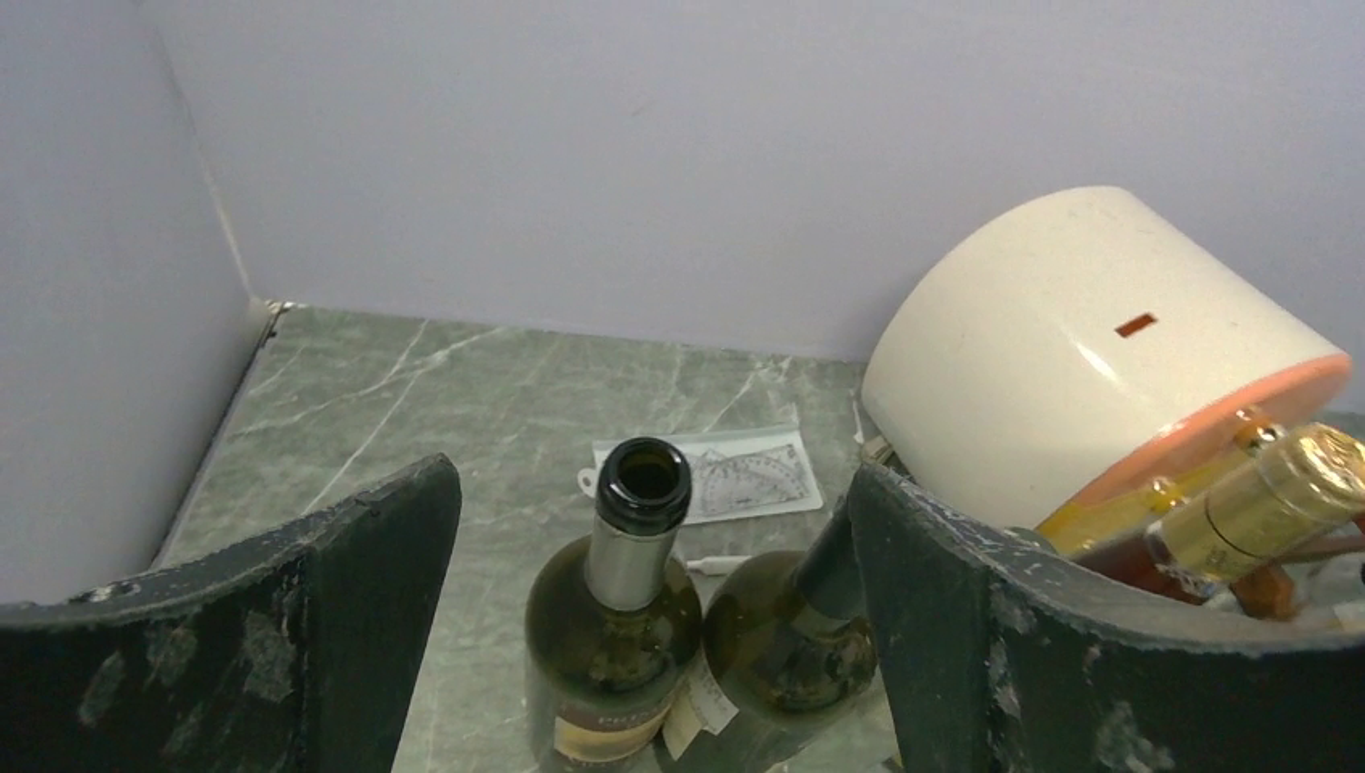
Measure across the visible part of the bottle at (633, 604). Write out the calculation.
Physical span ≈ 6.9 cm
Edge pixels: (527, 604), (699, 604)
Span in pixels = 699 − 527 = 172 px
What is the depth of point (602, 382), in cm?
60.3
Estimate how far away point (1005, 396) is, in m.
0.407
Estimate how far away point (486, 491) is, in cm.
51.8
